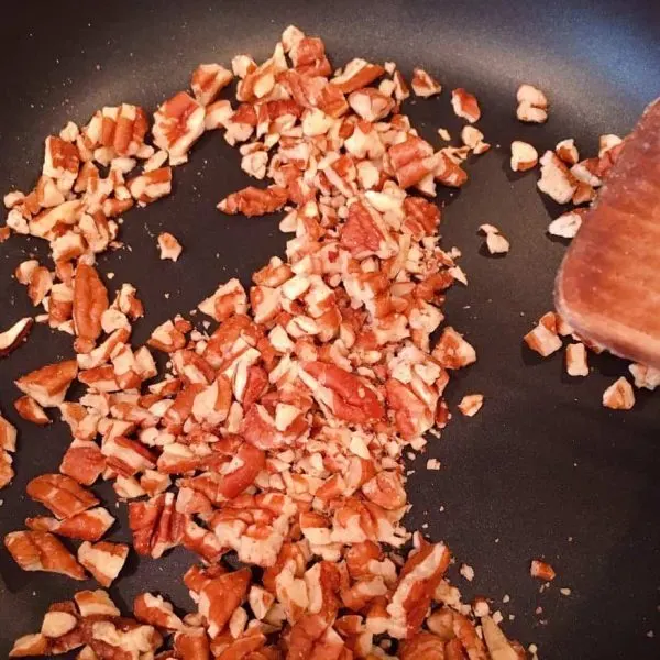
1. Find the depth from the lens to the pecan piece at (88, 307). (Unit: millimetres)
310 millimeters
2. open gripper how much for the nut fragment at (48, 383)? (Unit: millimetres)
10 millimeters
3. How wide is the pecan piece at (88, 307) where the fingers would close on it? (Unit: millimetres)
8 millimeters
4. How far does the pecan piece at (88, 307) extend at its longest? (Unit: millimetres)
21 millimeters
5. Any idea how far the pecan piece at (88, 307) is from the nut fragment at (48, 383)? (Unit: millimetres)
22 millimeters
